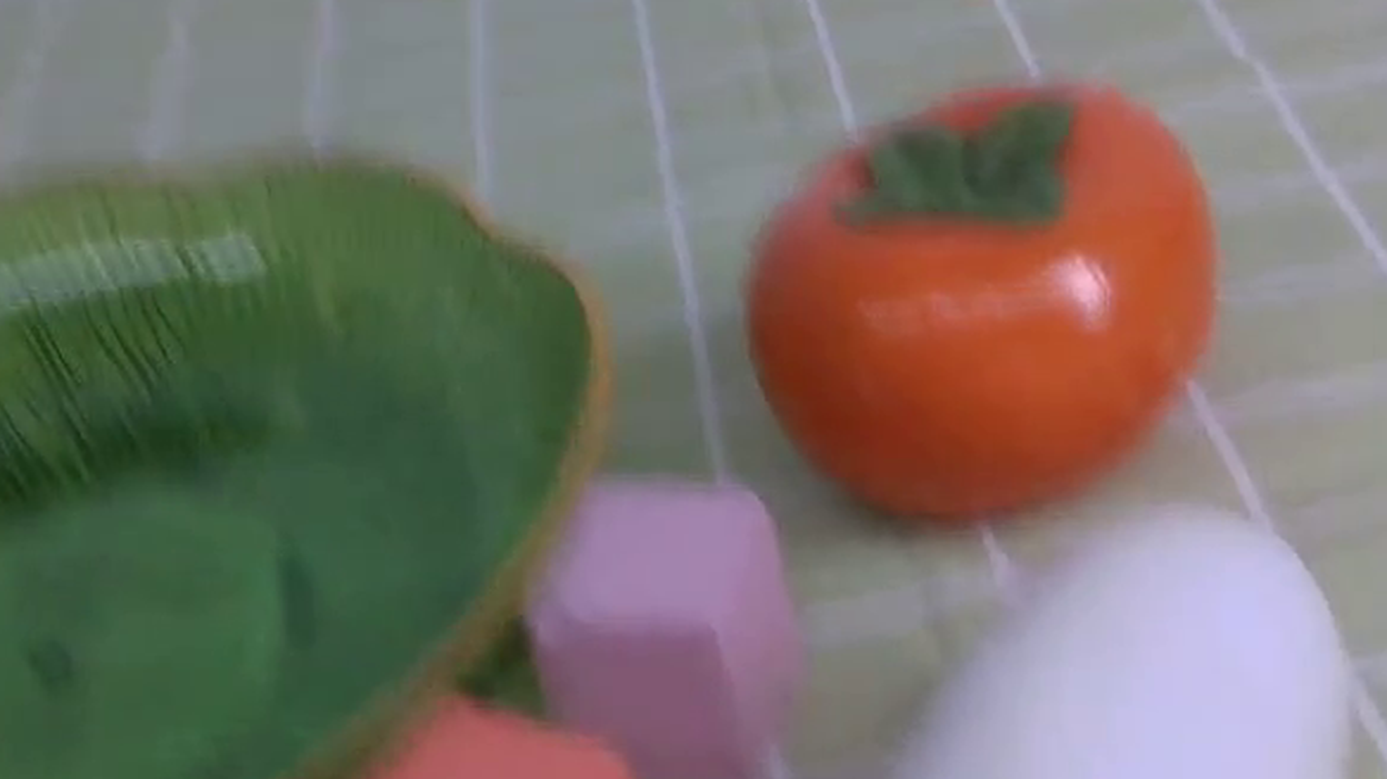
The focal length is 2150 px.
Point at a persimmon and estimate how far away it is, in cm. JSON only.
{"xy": [982, 295], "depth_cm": 36.7}
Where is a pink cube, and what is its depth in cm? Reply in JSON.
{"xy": [663, 611], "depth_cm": 34.6}
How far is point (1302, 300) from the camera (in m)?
0.438
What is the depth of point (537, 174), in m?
0.553
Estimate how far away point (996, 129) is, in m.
0.394
